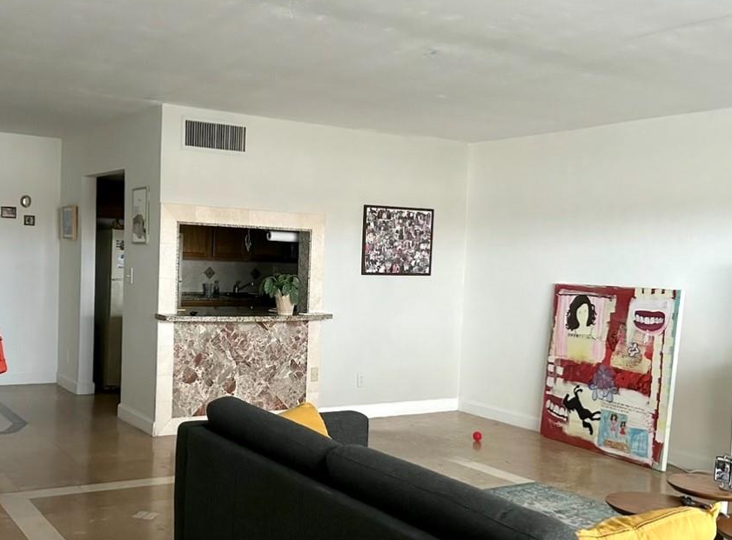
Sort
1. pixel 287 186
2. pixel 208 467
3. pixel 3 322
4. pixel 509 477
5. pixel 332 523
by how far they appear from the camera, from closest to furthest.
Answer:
pixel 332 523
pixel 208 467
pixel 509 477
pixel 287 186
pixel 3 322

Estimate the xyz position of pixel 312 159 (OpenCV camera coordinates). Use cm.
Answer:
(-45, -94, 730)

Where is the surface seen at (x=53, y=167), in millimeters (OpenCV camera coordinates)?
(-3197, -1051, 8657)

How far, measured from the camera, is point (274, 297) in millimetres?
7344

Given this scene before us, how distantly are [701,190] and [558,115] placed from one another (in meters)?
1.16

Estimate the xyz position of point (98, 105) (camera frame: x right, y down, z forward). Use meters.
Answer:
(-2.08, -1.28, 6.63)

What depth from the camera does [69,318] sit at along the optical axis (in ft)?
27.7

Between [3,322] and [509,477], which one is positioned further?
[3,322]

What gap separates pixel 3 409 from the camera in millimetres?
7205

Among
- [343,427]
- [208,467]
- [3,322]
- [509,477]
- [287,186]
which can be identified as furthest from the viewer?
[3,322]

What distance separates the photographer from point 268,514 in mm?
2897

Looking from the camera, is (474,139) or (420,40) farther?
(474,139)

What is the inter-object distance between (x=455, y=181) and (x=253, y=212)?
2.18 m

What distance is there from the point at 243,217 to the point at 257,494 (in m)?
4.14

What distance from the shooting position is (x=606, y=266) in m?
6.96

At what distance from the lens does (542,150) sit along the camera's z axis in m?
7.52

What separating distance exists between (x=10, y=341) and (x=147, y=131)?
314 centimetres

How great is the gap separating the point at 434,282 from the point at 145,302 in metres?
2.75

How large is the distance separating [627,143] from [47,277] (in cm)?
575

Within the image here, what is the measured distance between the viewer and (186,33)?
14.7ft

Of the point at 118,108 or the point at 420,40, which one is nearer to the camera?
the point at 420,40

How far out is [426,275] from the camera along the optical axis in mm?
8041

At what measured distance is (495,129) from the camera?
7295mm
